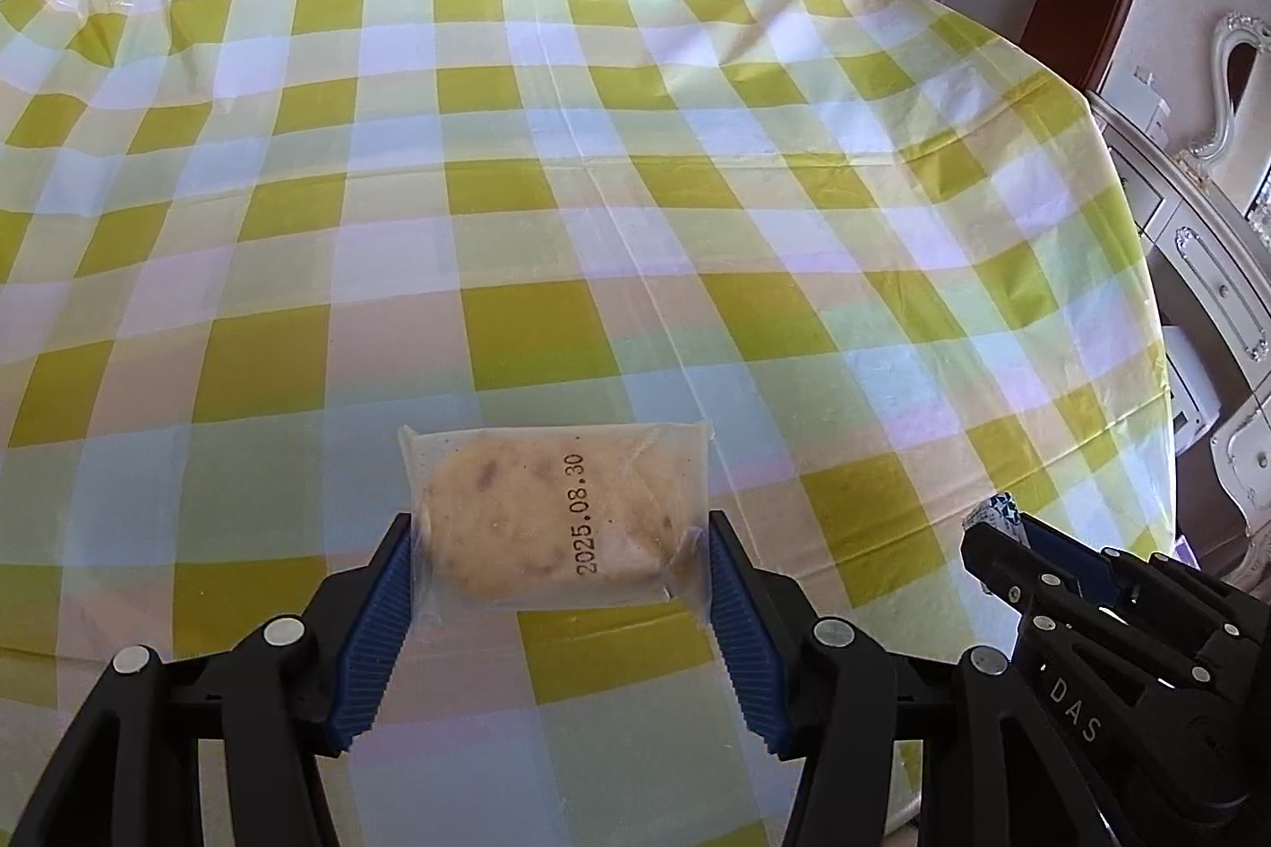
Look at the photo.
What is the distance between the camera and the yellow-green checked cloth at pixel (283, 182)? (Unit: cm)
27.5
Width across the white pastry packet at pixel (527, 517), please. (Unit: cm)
3.8
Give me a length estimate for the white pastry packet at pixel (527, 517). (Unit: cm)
6.2
